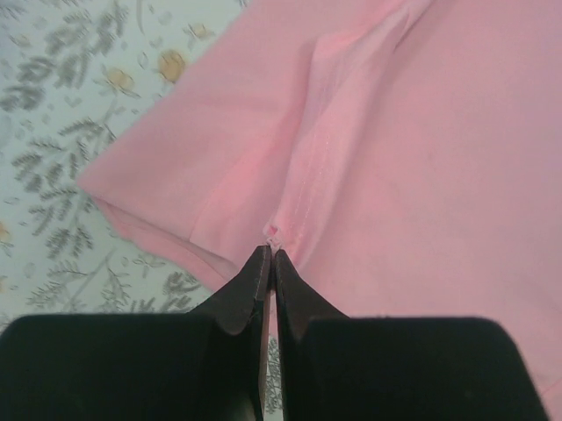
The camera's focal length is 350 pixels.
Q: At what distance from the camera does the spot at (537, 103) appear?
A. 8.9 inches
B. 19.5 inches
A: A. 8.9 inches
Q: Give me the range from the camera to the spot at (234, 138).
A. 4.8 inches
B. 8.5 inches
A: B. 8.5 inches
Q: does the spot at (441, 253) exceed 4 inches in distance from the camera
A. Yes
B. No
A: A. Yes
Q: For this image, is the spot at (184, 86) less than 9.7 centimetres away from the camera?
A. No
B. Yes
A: A. No
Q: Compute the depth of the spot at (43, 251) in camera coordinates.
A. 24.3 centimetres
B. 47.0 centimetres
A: A. 24.3 centimetres
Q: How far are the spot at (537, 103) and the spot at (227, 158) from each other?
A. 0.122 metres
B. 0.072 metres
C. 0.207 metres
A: C. 0.207 metres
